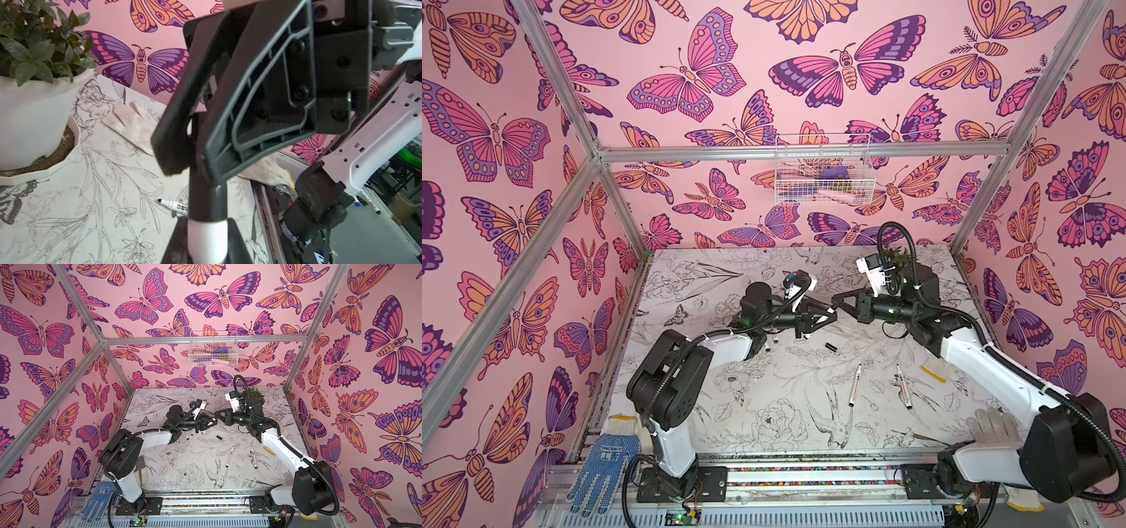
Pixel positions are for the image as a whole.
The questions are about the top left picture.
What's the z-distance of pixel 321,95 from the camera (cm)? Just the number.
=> 11
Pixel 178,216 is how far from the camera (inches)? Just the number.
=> 15
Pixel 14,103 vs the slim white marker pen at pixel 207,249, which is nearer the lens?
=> slim white marker pen at pixel 207,249
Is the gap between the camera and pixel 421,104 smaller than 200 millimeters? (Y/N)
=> N
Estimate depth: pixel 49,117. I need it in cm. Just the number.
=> 28
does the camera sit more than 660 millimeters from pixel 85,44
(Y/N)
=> N
